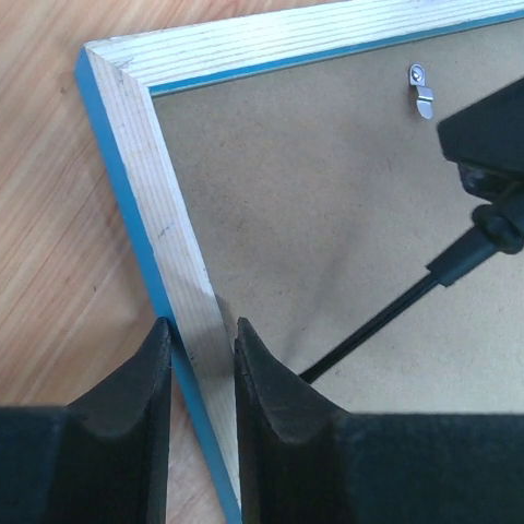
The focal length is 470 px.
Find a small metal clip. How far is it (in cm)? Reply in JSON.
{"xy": [415, 73], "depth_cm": 18.4}
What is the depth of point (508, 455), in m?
0.032
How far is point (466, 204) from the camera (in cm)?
19.6
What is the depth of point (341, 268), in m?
0.171
